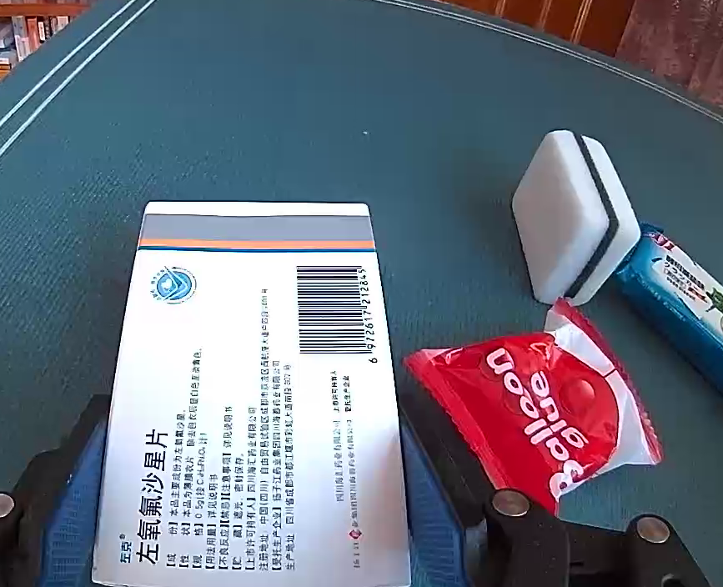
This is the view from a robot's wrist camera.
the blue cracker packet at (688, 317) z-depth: 18 cm
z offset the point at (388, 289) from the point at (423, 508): 9 cm
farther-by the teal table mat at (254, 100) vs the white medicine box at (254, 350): 13 cm
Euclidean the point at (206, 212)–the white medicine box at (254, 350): 4 cm
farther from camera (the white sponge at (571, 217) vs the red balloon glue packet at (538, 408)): The white sponge
